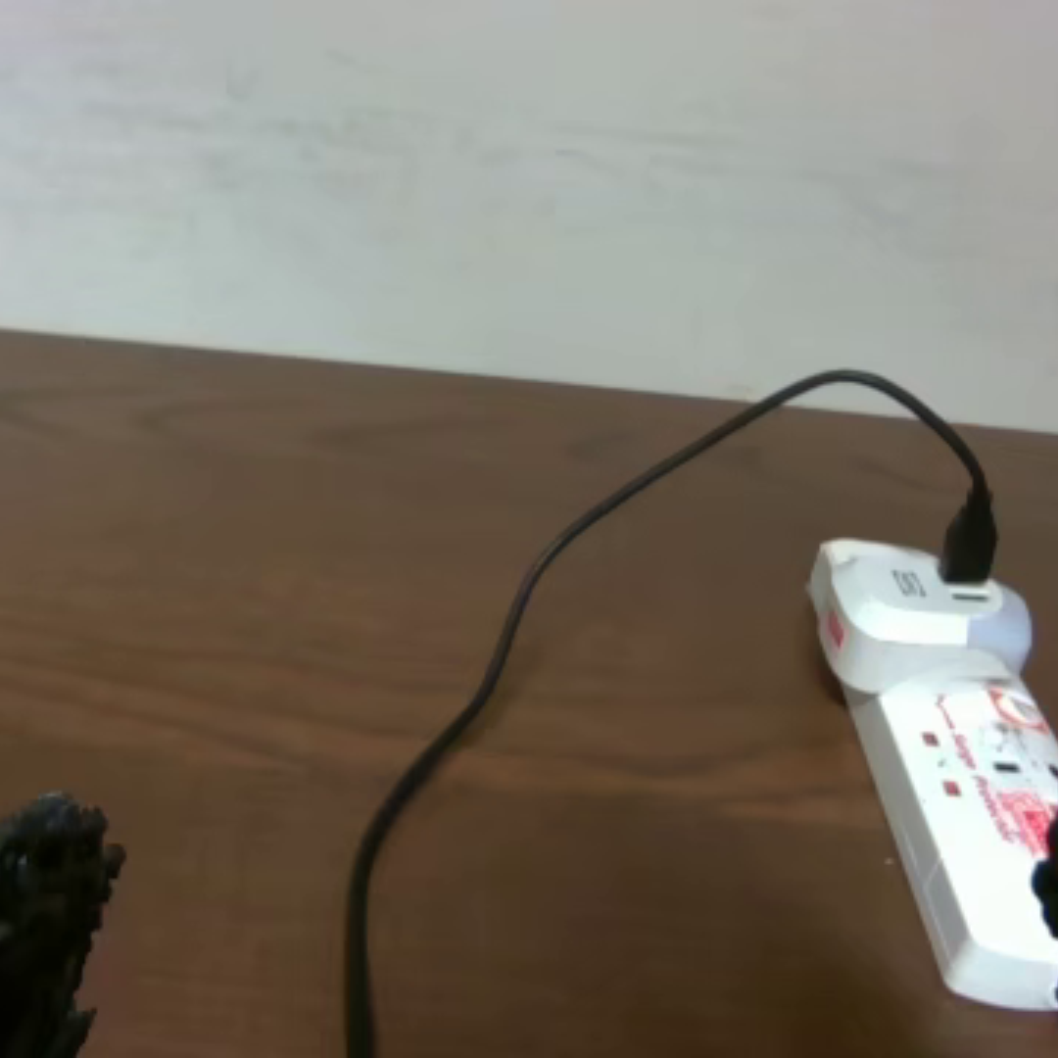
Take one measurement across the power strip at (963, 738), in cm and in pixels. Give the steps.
Physical size ≈ 15.1 cm
Edges: (894, 548), (1057, 993)
Apparent size = √((1057 - 894)² + (993 - 548)²) = 474 px
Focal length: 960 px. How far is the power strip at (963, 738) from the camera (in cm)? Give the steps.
Depth = focal length · physical size / apparent size = 960 · 15.1 / 474 = 30.6 cm
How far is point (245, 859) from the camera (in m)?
0.285
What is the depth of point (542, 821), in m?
0.307
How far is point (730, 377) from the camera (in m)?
0.616
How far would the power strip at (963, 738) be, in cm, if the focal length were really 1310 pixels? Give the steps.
Depth = focal length · physical size / apparent size = 1310 · 15.1 / 474 = 41.7 cm
